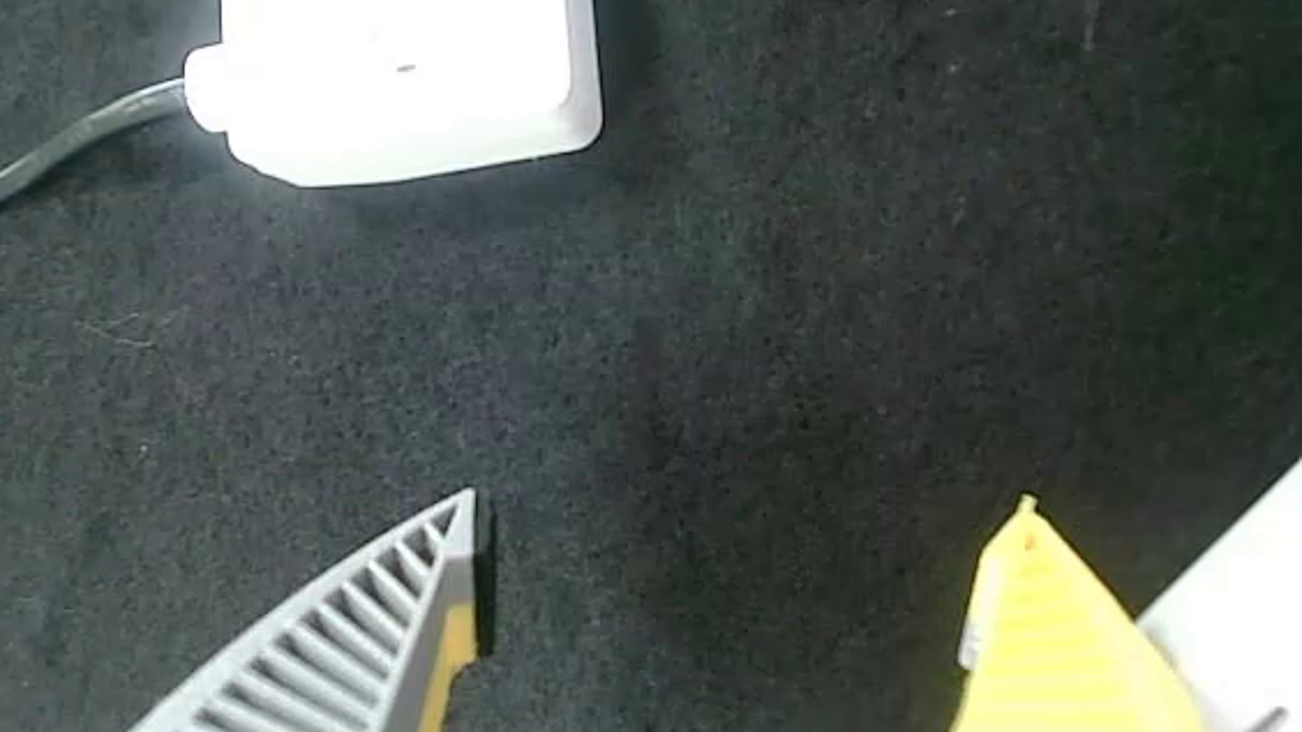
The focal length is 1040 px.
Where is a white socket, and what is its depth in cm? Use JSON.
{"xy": [402, 38], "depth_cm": 11.6}
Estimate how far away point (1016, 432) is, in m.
0.11
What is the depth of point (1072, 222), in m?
0.11
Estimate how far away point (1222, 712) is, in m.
0.09
